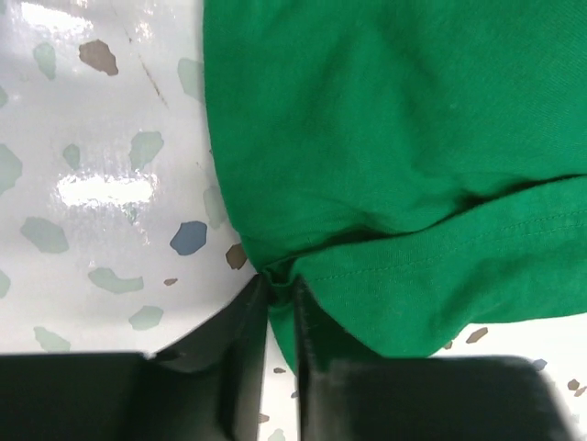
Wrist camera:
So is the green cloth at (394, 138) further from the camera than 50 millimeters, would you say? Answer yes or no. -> yes
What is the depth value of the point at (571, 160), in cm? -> about 13.1 centimeters
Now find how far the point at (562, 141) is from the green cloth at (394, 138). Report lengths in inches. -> about 2.2 inches
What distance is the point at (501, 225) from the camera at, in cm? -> about 14.9 centimeters
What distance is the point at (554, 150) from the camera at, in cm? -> about 12.1 centimeters
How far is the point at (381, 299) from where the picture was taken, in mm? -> about 152 millimeters
